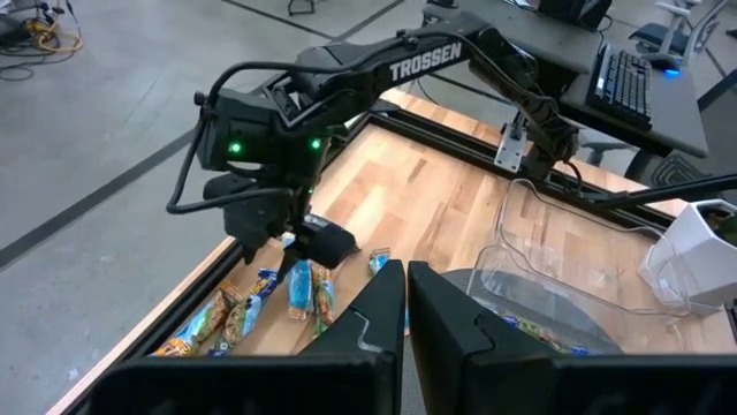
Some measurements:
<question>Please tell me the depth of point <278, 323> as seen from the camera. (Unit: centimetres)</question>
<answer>It's about 47.7 cm away.</answer>
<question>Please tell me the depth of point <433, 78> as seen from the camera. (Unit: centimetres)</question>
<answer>It's about 287.0 cm away.</answer>
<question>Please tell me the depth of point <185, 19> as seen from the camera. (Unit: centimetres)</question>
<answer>It's about 282.9 cm away.</answer>
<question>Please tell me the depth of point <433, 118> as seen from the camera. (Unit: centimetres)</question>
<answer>It's about 87.4 cm away.</answer>
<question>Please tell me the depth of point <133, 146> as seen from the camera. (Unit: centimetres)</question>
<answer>It's about 184.5 cm away.</answer>
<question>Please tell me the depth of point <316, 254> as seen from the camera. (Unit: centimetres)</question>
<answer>It's about 42.9 cm away.</answer>
